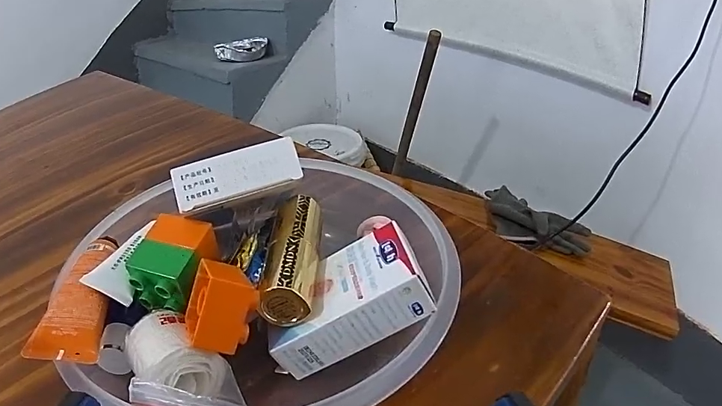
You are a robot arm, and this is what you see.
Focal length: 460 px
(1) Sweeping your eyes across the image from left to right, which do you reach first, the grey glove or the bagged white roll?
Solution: the bagged white roll
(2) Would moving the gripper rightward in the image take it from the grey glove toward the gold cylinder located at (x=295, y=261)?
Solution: no
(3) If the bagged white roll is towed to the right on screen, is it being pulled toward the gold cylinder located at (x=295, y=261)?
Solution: yes
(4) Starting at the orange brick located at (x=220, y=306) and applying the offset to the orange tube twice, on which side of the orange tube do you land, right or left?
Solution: left
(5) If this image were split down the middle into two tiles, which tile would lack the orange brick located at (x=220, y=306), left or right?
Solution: right
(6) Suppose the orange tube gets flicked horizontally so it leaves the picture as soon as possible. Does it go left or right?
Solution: left
